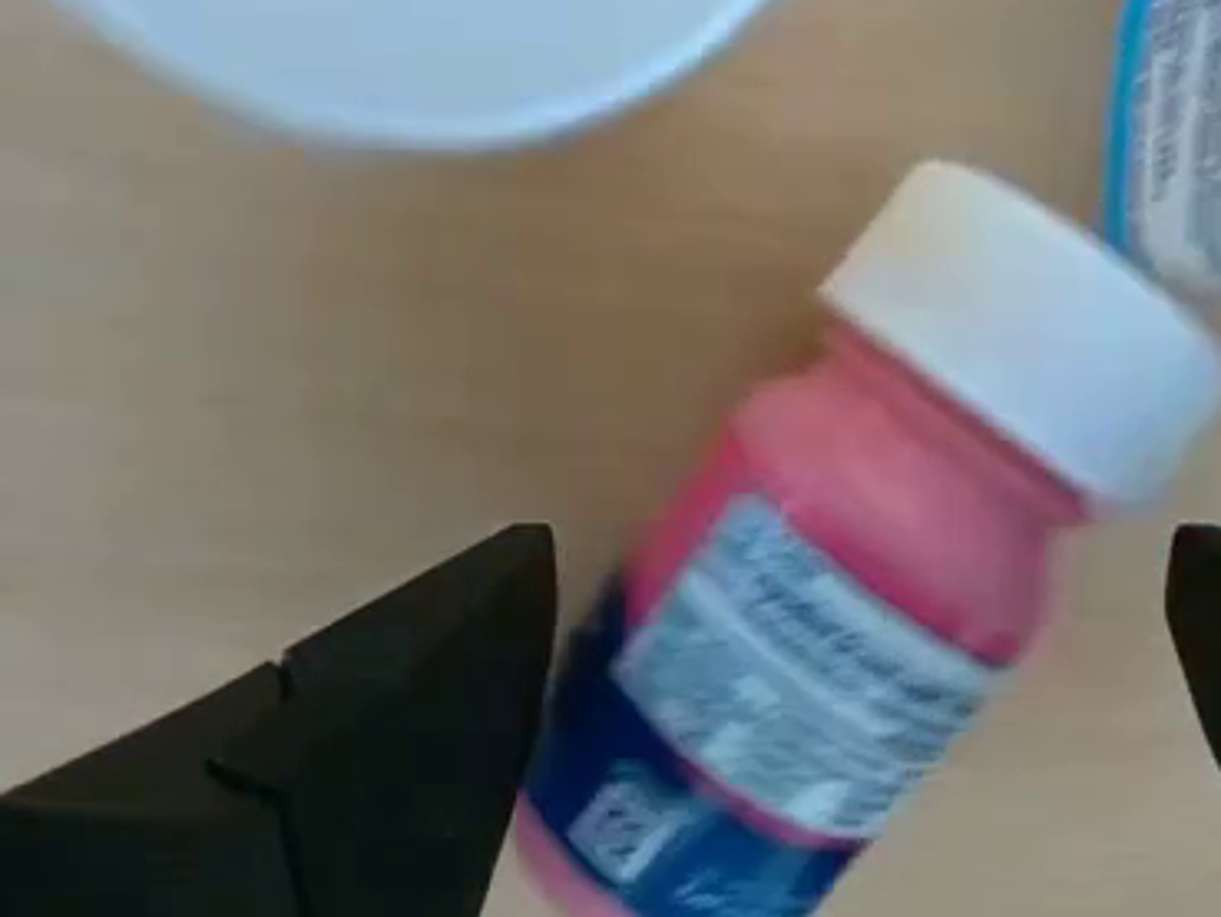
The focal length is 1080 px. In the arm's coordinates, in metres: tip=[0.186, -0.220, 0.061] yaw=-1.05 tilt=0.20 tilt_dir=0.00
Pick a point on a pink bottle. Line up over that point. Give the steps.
Pink bottle: at (805, 633)
Where the gripper would land: (876, 562)
Error right in the picture ≈ -0.009 m
Error up in the picture ≈ -0.002 m
Picture right, in the arm's axes = (cos(yaw), sin(yaw)) = (cos(-1.05), sin(-1.05)) = (0.498, -0.867)
Picture up, in the arm's axes = (-sin(yaw), cos(yaw)) = (0.867, 0.498)
Move = error right * picture right + error up * picture up = -0.009 * (0.498, -0.867) + (-0.002) * (0.867, 0.498) = (-0.006, 0.007) m
New position = tip + move = (0.186, -0.220) + (-0.006, 0.007) = (0.180, -0.213) m
Distance to move = sqrt((-0.006)^2 + 0.007^2) = 0.009 m
Lined up already (within 0.02 m)? 0.009 < 0.02, so yes
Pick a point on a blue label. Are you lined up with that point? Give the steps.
Blue label: at (703, 875)
Where the gripper would land: (876, 562)
Error right in the picture ≈ -0.018 m
Error up in the picture ≈ -0.024 m
Picture right, in the arm's axes = (cos(yaw), sin(yaw)) = (cos(-1.05), sin(-1.05)) = (0.498, -0.867)
Picture up, in the arm's axes = (-sin(yaw), cos(yaw)) = (0.867, 0.498)
Move = error right * picture right + error up * picture up = -0.018 * (0.498, -0.867) + (-0.024) * (0.867, 0.498) = (-0.030, 0.004) m
New position = tip + move = (0.186, -0.220) + (-0.030, 0.004) = (0.156, -0.216) m
Distance to move = sqrt((-0.030)^2 + 0.004^2) = 0.030 m
Lined up (within 0.02 m)? 0.030 >= 0.02, so no
